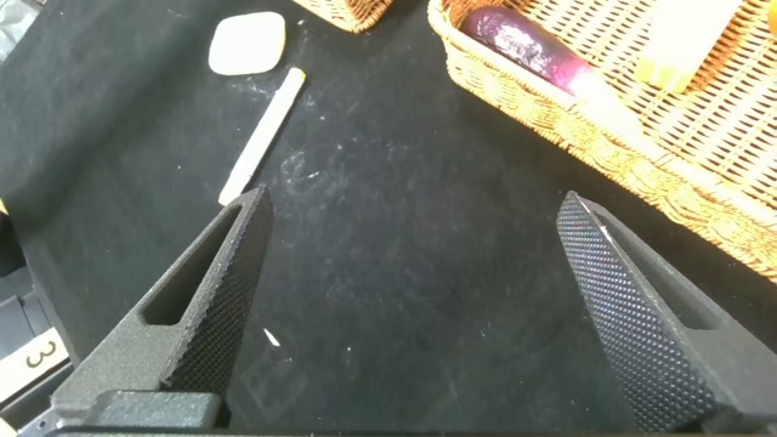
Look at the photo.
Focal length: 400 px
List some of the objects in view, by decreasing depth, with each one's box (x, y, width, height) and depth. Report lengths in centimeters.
1. white rounded square object: [209, 12, 76, 63], 42.3 cm
2. white stick: [219, 68, 87, 138], 39.7 cm
3. purple eggplant: [461, 6, 135, 90], 28.1 cm
4. wicker basket: [429, 0, 348, 283], 25.3 cm

